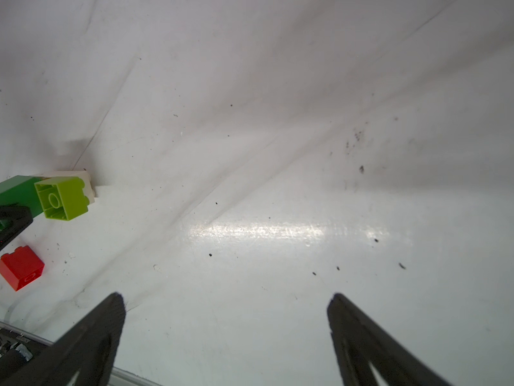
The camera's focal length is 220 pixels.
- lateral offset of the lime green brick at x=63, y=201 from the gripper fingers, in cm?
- left 13.9 centimetres
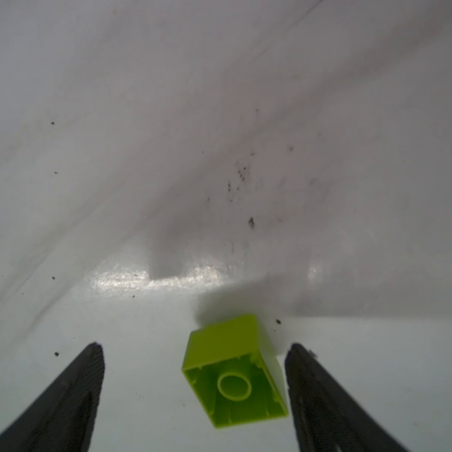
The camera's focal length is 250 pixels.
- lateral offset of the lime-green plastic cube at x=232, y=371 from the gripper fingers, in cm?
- right 1.5 centimetres
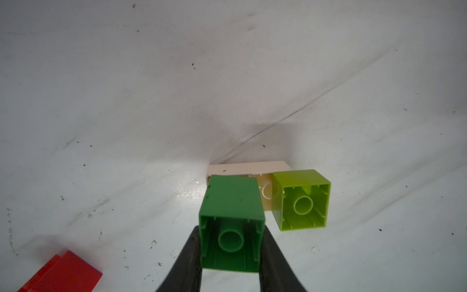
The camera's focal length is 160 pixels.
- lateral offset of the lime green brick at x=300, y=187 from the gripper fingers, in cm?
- right 4.5 centimetres
